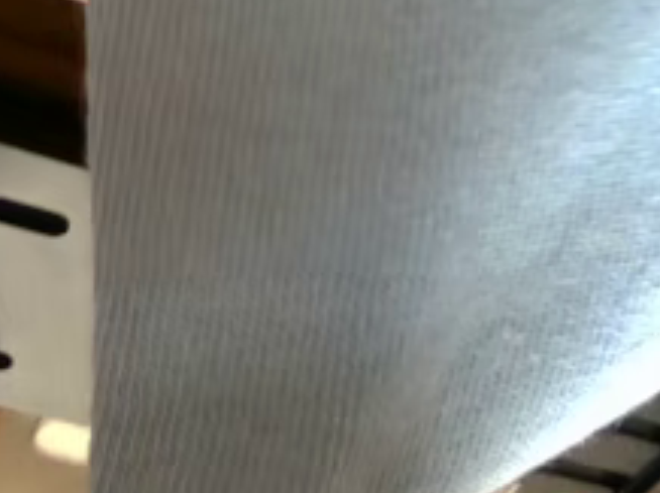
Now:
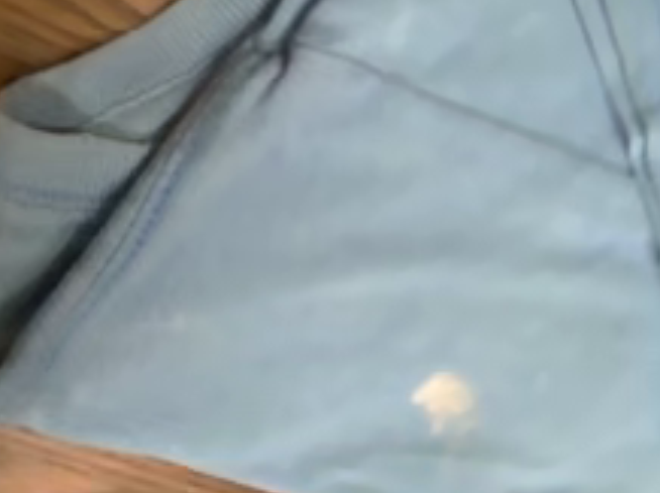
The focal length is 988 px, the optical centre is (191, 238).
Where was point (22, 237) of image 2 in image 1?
out of view
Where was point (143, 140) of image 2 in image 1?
out of view
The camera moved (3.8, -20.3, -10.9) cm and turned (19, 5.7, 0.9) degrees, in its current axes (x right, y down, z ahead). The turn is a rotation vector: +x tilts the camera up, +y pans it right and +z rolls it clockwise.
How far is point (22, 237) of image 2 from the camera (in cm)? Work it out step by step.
In image 1: out of view, so can't triangulate
Depth ≈ 20.8 cm
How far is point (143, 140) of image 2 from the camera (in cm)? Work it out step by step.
In image 1: out of view, so can't triangulate
Depth ≈ 20.2 cm
